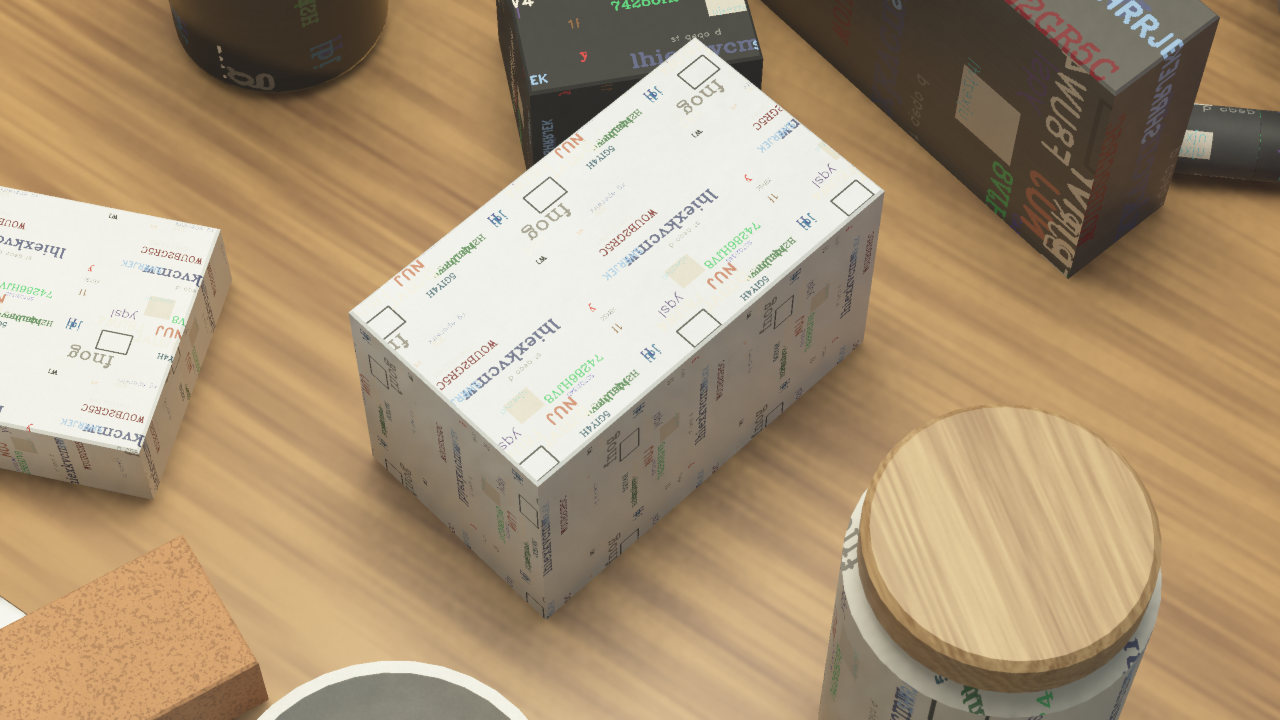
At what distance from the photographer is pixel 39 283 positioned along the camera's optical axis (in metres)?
0.77

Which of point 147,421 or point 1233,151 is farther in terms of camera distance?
point 1233,151

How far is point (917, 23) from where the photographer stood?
786 mm

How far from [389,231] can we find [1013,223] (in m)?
0.18

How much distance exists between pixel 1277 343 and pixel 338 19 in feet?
0.95

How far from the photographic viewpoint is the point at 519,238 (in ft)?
2.35

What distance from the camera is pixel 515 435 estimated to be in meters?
0.69

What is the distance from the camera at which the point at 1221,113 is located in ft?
2.66

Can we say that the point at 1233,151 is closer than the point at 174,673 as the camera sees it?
No

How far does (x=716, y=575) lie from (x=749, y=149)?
0.12 m

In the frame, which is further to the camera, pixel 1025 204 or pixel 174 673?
pixel 1025 204

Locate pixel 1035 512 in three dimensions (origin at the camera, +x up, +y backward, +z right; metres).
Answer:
(-0.035, -0.627, 0.090)

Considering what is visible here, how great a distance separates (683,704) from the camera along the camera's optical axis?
73.7 centimetres

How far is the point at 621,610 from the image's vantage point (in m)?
0.75

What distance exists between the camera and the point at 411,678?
0.64m

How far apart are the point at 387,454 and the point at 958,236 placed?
0.18m

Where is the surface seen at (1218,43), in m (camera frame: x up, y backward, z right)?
(0.097, -0.849, 0.178)
